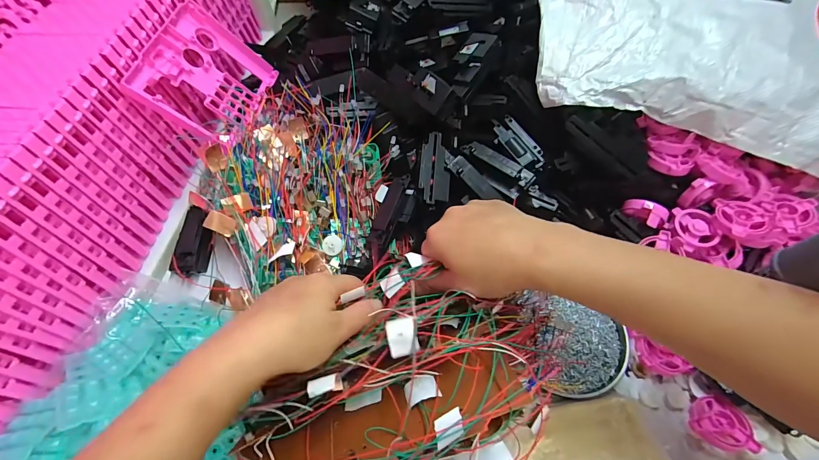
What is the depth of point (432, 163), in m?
0.414
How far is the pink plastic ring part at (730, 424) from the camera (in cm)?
34.6
